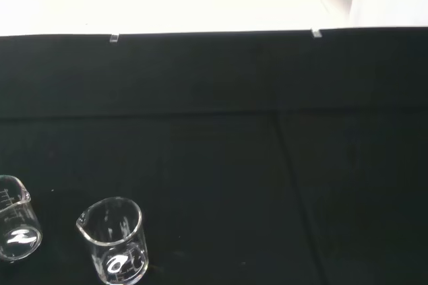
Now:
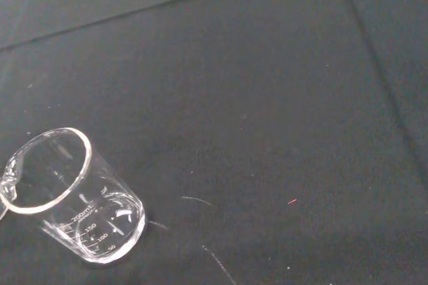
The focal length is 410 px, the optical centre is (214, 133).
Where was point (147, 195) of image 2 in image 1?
[151, 248]
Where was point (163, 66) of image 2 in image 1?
[159, 159]
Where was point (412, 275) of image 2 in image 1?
out of view
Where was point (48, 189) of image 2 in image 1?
[97, 233]
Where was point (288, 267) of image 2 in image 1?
out of view
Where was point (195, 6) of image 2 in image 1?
[183, 121]
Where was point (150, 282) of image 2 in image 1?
out of view
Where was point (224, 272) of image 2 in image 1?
out of view
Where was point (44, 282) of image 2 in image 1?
out of view
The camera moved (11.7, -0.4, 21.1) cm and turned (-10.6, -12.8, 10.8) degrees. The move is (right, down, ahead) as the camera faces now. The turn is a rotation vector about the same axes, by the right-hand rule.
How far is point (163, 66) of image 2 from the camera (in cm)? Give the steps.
In image 1: (159, 159)
Lens distortion: small
Corrected for the turn = (159, 159) rotated by (10.6, 12.8, -10.8) degrees = (249, 84)
Parallax in x = 249 - 163 = 86 px
Pixels from centre = 249 - 214 = 35 px
Depth = (focal length * move right - pixels from centre * move ahead) / parallax = (410 * 11.7 - 35 * 21.1) / 86 = (4797 - 738.5) / 86 = 4058.5 / 86 = 47.2 cm
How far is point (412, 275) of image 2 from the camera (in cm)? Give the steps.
In image 1: out of view, so can't triangulate
Depth: about 26.3 cm
